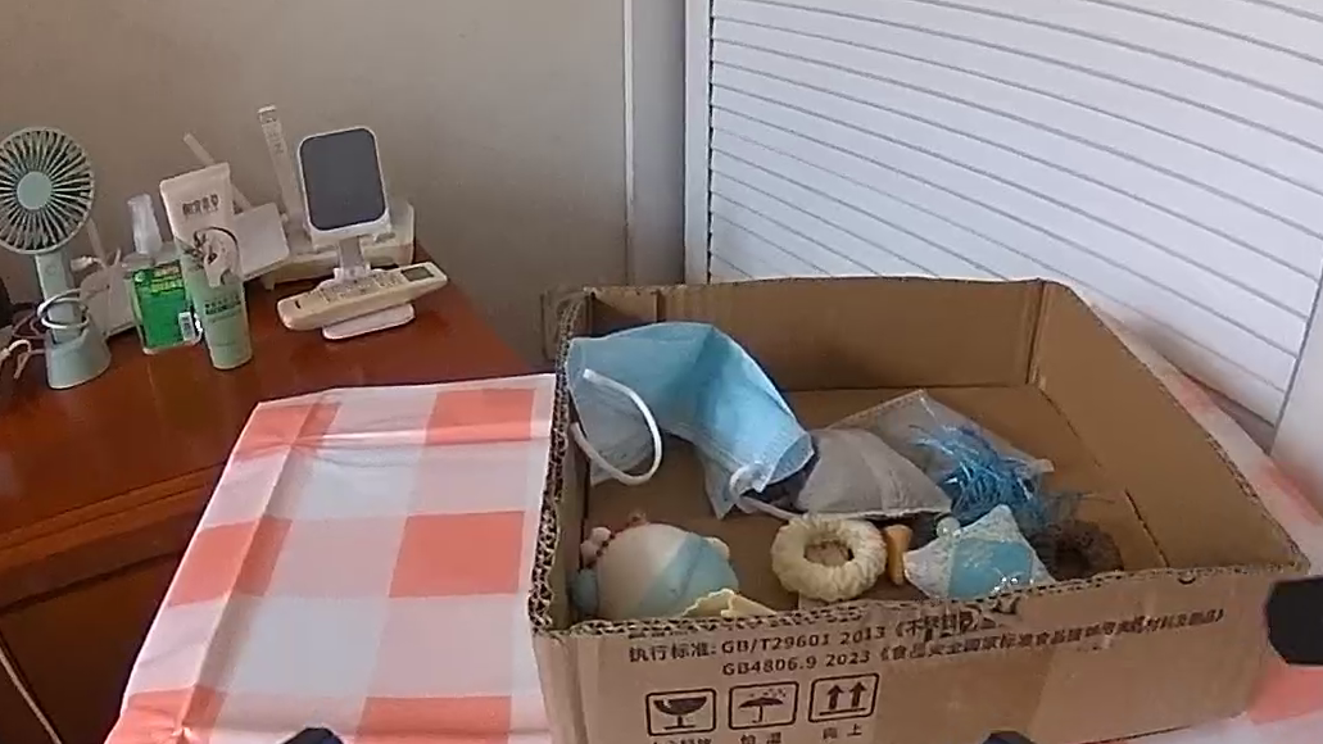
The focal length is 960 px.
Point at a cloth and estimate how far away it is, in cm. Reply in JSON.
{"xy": [354, 568], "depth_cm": 40.5}
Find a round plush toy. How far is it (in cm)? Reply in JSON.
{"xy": [647, 568], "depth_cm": 30.9}
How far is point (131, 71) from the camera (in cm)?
74.9
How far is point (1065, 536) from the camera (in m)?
0.359
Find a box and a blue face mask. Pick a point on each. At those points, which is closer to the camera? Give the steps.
Box: pixel (811, 695), depth ~ 28.0 cm
Blue face mask: pixel (640, 384), depth ~ 39.4 cm
Depths: 28.0 < 39.4
Answer: box
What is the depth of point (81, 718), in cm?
60.8
